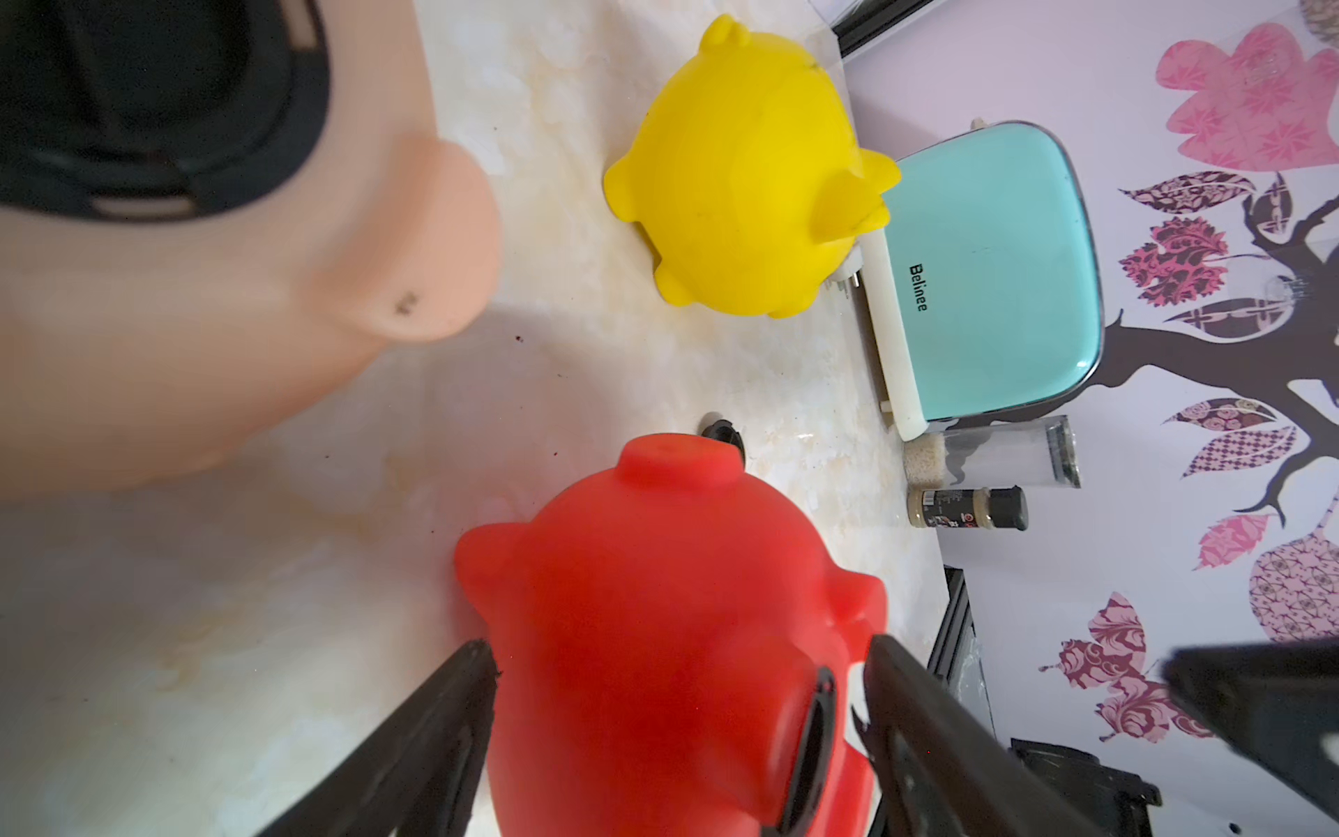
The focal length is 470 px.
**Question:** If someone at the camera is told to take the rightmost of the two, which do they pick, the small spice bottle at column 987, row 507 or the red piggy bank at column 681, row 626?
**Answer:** the small spice bottle

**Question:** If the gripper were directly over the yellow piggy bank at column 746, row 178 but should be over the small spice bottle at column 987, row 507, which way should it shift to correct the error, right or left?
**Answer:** right

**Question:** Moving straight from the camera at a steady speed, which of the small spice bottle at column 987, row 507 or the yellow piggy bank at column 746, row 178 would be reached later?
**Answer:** the small spice bottle

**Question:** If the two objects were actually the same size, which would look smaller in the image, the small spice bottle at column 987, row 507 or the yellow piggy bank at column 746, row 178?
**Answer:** the small spice bottle

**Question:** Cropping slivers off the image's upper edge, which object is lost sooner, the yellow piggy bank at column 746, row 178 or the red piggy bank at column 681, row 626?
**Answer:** the yellow piggy bank

